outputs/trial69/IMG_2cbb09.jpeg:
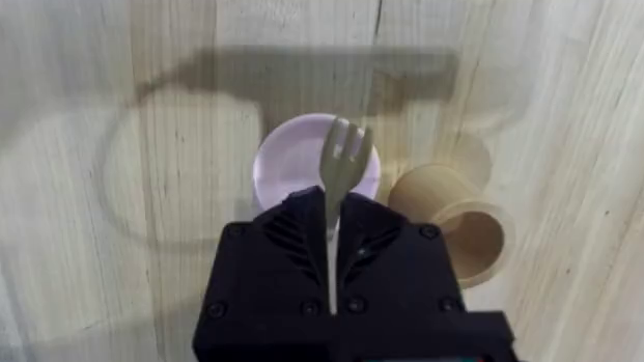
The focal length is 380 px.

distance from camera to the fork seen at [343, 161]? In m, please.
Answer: 0.203 m
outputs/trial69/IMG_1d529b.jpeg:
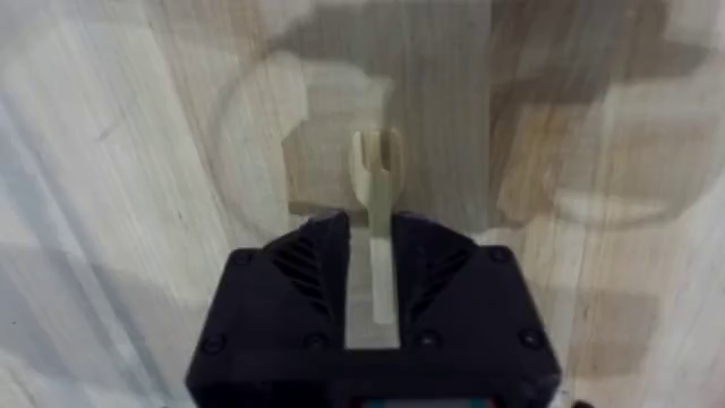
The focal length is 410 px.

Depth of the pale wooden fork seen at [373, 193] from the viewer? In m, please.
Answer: 0.207 m
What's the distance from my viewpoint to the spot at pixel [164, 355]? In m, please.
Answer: 0.272 m
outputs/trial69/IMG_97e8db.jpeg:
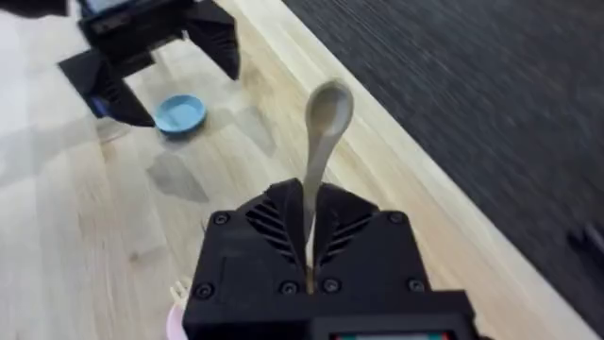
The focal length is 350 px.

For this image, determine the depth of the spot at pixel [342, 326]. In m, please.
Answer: 0.097 m
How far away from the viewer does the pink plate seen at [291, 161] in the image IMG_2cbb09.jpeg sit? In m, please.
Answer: 0.238 m
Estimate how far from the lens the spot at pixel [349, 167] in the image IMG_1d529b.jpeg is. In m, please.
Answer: 0.198 m
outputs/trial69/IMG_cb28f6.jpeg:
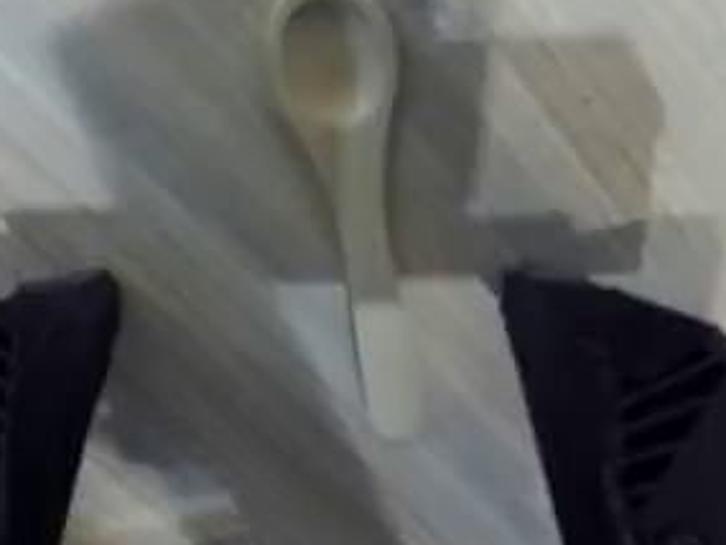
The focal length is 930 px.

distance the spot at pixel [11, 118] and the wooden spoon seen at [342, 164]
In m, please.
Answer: 0.067 m
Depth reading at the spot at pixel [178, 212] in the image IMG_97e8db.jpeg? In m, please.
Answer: 0.446 m
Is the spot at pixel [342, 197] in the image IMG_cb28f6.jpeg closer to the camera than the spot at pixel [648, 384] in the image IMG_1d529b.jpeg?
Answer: Yes
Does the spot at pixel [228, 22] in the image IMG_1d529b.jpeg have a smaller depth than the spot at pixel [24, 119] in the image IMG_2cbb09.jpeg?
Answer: Yes
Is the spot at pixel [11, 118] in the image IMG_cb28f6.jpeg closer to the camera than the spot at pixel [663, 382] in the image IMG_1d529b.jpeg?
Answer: Yes
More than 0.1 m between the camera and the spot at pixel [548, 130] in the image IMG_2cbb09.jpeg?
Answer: Yes
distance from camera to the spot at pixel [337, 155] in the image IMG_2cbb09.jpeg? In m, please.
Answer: 0.204 m
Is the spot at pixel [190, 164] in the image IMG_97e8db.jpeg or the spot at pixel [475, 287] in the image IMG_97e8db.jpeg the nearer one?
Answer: The spot at pixel [475, 287] in the image IMG_97e8db.jpeg
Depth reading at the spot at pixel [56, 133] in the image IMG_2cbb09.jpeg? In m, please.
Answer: 0.223 m
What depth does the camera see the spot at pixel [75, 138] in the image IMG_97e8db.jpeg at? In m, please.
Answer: 0.523 m
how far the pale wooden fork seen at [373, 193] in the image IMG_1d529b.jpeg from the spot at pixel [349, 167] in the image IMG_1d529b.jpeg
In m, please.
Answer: 0.019 m
